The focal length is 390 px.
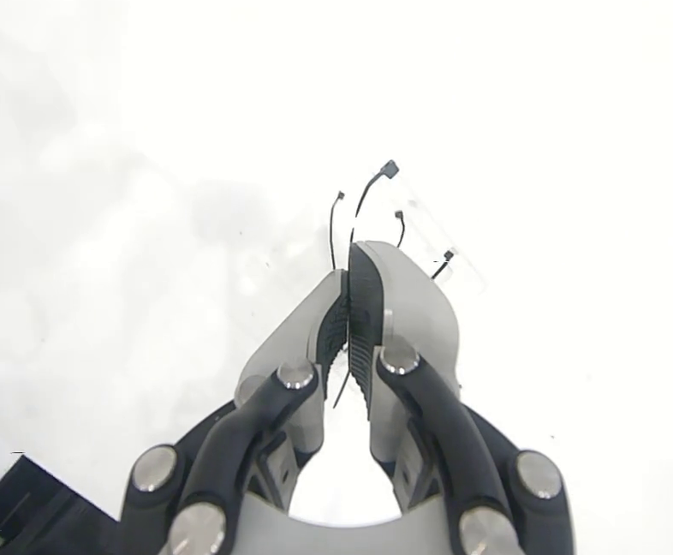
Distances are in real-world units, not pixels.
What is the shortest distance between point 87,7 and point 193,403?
0.773ft

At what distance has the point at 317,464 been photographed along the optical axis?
25.6 cm

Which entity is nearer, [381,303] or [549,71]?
[381,303]

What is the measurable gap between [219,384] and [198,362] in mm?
20

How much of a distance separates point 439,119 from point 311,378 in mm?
197

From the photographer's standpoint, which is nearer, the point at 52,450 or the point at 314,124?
the point at 314,124

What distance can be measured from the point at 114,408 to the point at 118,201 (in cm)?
12.9

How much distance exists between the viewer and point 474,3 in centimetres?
21.5

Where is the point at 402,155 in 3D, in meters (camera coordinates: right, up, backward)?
(0.040, 0.074, -0.227)

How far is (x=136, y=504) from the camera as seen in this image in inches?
2.53

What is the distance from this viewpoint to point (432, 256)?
237mm

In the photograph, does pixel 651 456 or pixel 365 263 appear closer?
pixel 365 263

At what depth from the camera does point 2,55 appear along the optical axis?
211mm

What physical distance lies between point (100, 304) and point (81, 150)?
0.09m

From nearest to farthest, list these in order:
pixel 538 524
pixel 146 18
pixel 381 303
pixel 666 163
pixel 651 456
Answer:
pixel 538 524 < pixel 381 303 < pixel 146 18 < pixel 666 163 < pixel 651 456

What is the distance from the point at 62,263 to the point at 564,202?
0.31 metres

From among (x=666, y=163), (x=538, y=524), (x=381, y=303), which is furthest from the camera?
(x=666, y=163)

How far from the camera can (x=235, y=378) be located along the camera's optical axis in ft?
0.80

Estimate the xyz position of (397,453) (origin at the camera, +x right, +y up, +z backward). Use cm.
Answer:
(1.4, -4.0, -8.8)

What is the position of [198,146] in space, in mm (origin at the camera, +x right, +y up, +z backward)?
(-80, 77, -222)

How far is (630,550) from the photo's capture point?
0.902 feet

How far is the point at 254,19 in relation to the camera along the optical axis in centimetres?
21.2

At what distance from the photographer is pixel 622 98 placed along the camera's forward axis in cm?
22.6
